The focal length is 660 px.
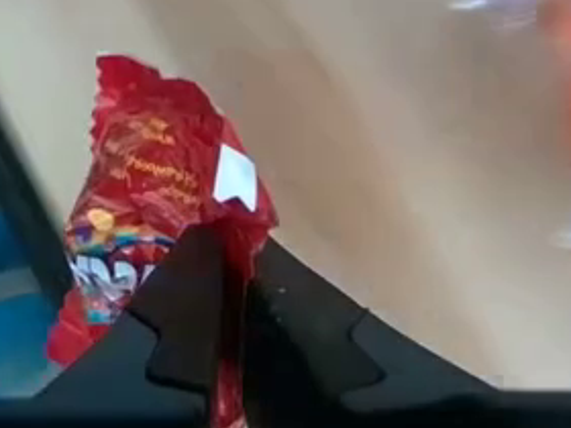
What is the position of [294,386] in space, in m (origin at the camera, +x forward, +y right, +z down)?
(0.075, 0.001, 0.019)

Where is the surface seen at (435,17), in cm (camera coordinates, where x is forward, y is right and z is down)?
(15.0, 3.2, -4.4)

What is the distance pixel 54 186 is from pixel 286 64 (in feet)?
0.277

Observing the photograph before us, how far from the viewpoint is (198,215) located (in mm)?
111

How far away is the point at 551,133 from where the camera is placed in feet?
0.479

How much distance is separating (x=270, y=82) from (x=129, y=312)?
0.104 meters

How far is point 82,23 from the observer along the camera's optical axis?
182 mm

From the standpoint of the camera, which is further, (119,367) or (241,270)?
(241,270)

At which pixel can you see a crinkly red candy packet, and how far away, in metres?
(147, 225), 0.116 metres

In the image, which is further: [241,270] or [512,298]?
[512,298]

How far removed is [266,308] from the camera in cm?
8.2

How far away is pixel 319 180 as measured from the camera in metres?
0.169

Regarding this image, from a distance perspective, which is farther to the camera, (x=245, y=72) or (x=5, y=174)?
(x=5, y=174)

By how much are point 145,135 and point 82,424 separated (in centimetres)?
8.8

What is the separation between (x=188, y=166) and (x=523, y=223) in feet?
0.260

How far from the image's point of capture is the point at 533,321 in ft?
0.522

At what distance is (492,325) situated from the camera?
162 millimetres

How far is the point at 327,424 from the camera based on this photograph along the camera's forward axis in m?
0.067
